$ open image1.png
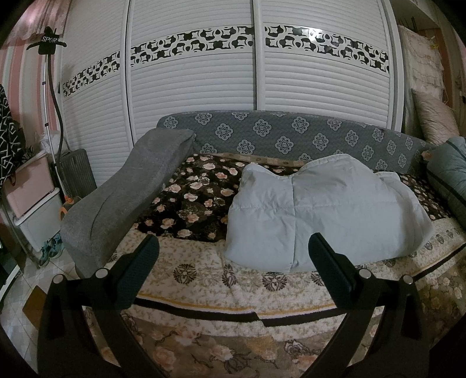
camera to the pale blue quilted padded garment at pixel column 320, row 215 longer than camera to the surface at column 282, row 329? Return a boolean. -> True
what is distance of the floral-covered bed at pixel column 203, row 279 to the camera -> Approx. 30.7cm.
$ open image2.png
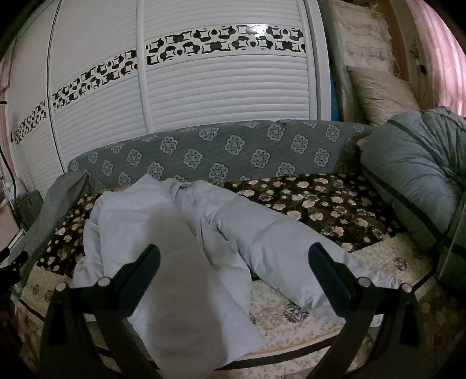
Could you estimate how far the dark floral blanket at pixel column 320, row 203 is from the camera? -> Approx. 51.6cm.
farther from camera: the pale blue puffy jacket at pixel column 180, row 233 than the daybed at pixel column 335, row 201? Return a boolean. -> False
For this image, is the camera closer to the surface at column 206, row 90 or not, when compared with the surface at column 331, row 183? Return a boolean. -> False
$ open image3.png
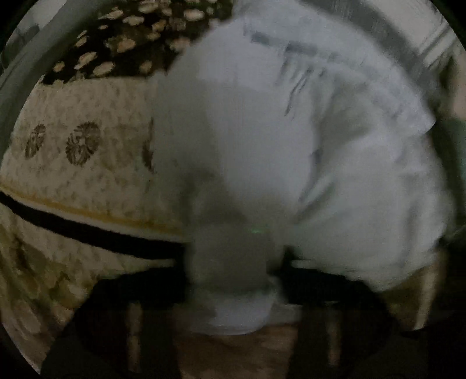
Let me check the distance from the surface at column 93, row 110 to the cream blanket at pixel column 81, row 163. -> Approx. 6.8cm.
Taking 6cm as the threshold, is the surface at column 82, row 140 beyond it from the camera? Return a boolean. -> True
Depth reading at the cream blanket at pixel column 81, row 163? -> Approx. 14.4cm.
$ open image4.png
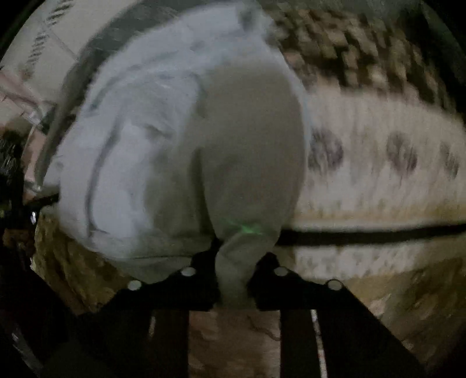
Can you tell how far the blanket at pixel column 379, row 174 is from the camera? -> Approx. 13.5cm.
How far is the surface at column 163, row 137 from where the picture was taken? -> Approx. 16.0cm.
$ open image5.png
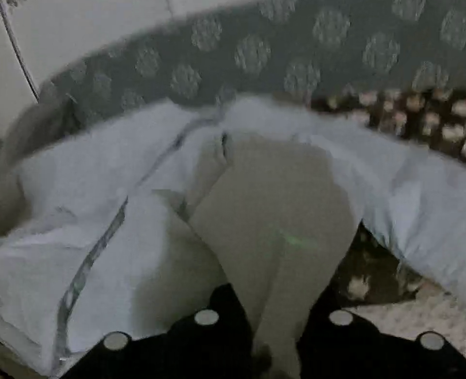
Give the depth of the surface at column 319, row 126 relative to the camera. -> Approx. 38.2cm.
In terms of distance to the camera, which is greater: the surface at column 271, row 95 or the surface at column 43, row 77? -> The surface at column 43, row 77.
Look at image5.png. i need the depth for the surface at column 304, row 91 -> Approx. 58.0cm.
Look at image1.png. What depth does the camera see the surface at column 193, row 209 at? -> Approx. 49.3cm.
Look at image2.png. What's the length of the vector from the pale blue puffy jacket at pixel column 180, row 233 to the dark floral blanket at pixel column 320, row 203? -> Approx. 43.5cm.
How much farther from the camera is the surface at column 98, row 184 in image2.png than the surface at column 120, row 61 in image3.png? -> 52.5cm.
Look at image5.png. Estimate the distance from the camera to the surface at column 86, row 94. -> Approx. 78.4cm.
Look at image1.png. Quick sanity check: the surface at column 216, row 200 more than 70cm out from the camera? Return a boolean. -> False
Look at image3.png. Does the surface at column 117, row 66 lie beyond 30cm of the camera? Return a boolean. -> False
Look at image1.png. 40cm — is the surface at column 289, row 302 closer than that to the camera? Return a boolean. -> True
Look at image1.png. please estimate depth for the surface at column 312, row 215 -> Approx. 29.4cm.
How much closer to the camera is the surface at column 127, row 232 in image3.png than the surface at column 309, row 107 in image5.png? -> 38.9cm.
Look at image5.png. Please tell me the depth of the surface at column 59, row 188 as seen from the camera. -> Approx. 46.6cm.
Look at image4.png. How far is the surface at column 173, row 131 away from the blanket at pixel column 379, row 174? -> Approx. 20.8cm.
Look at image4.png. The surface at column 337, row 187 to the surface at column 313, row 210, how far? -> Approx. 3.2cm.
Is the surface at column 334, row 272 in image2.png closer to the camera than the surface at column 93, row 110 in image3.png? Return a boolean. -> True
